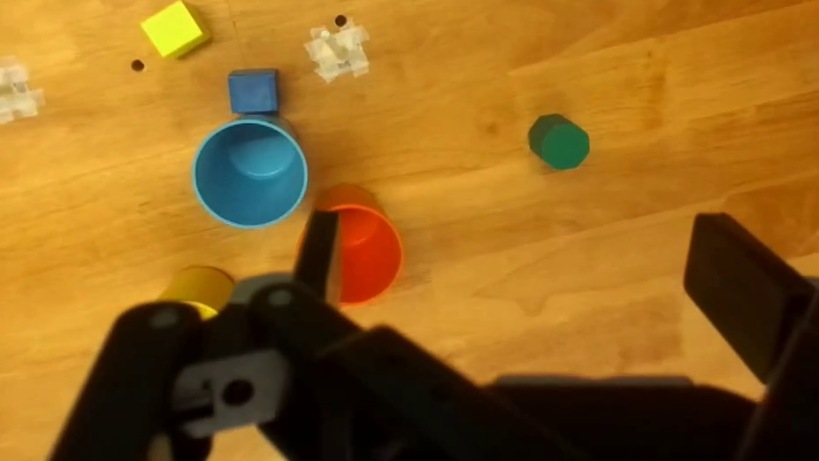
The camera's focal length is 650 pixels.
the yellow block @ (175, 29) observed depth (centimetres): 47
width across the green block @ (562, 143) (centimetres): 5
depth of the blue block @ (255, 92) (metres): 0.48
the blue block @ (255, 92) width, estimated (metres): 0.04
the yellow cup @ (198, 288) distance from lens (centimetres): 49
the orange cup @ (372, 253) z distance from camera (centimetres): 53
